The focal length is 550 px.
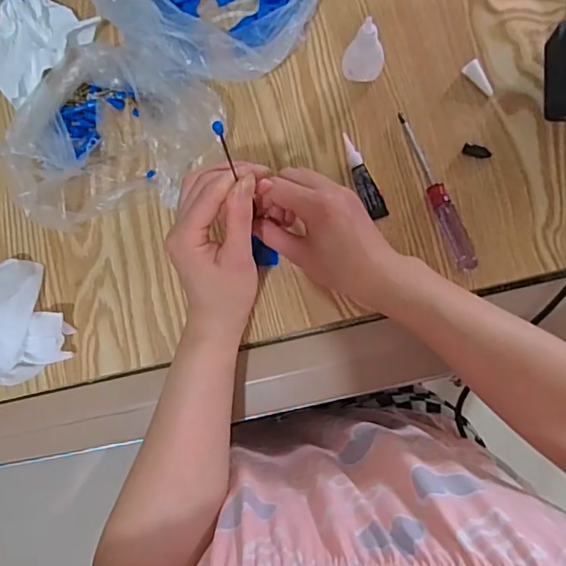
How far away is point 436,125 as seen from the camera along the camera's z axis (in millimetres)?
504

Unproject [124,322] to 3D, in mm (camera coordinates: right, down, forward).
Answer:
(-145, 36, 490)

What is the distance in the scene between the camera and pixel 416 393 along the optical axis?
2.153 ft

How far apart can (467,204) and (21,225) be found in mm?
414

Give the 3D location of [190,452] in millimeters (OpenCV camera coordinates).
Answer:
(-66, 119, 377)

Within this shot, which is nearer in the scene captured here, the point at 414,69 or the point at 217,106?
the point at 217,106

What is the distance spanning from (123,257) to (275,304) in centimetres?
14.9

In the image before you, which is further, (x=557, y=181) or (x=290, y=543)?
(x=557, y=181)

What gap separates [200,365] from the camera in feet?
1.252

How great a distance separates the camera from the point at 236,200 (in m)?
0.355

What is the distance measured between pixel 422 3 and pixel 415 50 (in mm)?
48

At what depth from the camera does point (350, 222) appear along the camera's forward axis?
0.395m

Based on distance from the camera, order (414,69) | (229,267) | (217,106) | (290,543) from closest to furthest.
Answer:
(290,543) < (229,267) < (217,106) < (414,69)

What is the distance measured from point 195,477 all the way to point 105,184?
0.952ft

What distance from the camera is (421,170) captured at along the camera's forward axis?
498 mm

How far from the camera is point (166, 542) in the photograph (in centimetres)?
36.3

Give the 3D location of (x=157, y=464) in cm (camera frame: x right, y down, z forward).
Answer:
(-9.0, 12.9, 38.0)

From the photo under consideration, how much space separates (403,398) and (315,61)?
383 mm

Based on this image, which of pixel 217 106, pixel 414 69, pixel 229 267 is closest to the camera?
pixel 229 267

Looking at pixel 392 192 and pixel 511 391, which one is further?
pixel 392 192

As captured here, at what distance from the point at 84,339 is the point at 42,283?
0.067 meters

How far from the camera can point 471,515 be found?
1.065 ft

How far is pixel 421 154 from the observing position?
0.501 meters
